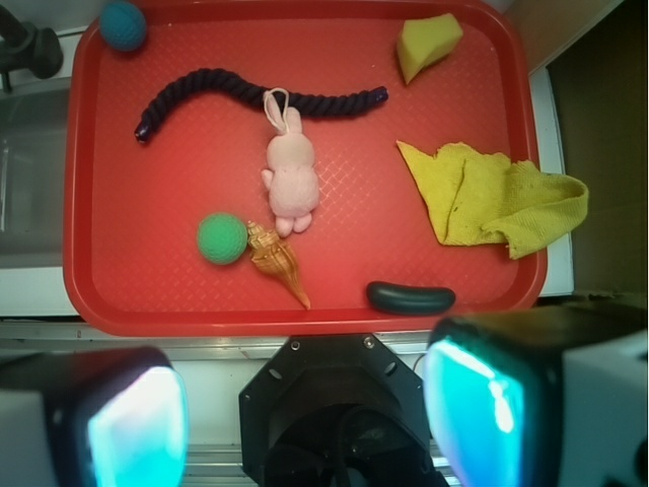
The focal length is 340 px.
Straight-line distance, point [66, 76] to the tray at [123, 274]: 19.4 cm.
In this photo, of point [66, 76] and point [605, 30], the more distant one is point [66, 76].
Measured from the camera, the tray at [123, 274] is 27.4 cm away.
The distance of point [208, 353] from point [549, 125] is about 36.5 cm.
Point [549, 125] appears at a camera distance of 29.2 cm.
From the lens, point [208, 353] is about 27.2 cm away.
The real-world distance between point [621, 265] and point [605, 30] is approximately 18.5 cm.
In camera coordinates, point [394, 306] has a depth of 26.3 cm.
